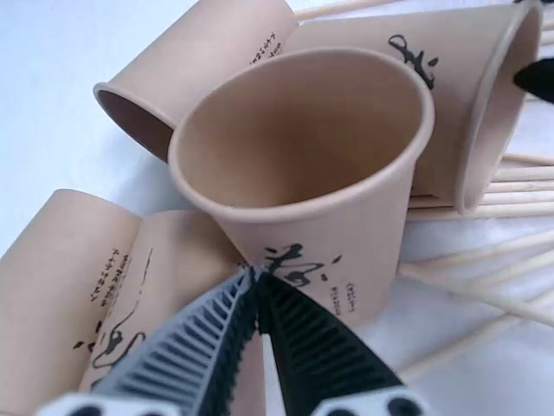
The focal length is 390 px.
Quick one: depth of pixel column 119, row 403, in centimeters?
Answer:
The depth is 7.3 centimeters.
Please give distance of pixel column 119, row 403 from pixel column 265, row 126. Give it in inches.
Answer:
Around 4.1 inches, point to point.
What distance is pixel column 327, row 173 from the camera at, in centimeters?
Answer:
15.9 centimeters or so.
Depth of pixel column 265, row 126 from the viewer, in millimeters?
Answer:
Its depth is about 148 millimeters.
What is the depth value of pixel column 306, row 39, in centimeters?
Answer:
That's 18.0 centimeters.
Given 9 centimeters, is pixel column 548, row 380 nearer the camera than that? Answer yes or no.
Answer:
No.
